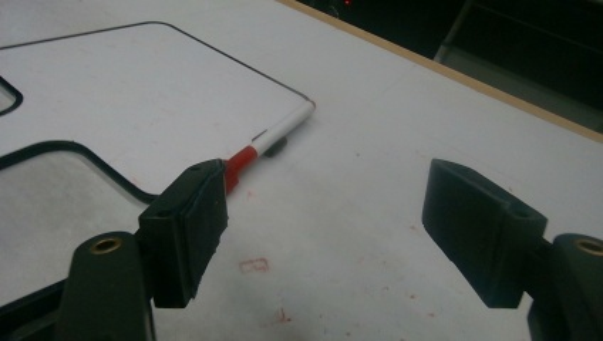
Seen from the camera, the board near (128, 93) lies at a depth of 223 millimetres.
The camera's distance to the marker near (280, 131) comes out to 220 millimetres.
The vector from the marker near (280, 131) to the board near (128, 93) has a length of 114 millimetres.
The point at (356, 307) is at a depth of 145 millimetres.
